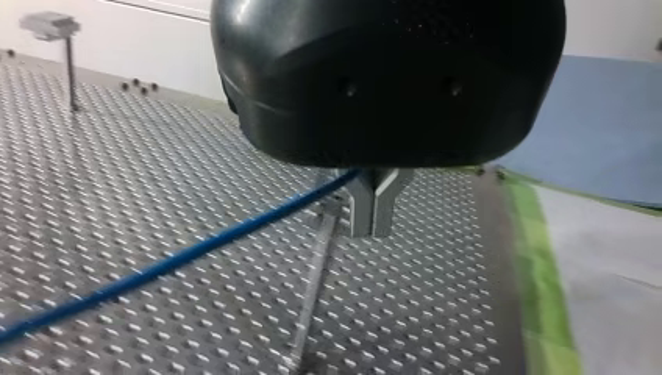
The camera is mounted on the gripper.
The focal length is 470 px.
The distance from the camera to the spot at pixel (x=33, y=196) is 416 mm.
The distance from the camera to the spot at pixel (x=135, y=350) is 290 mm.
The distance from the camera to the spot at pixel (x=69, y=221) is 394 mm.
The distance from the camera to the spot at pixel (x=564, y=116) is 856 mm.
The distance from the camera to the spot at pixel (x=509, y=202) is 593 mm.
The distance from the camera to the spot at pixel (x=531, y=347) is 360 mm.
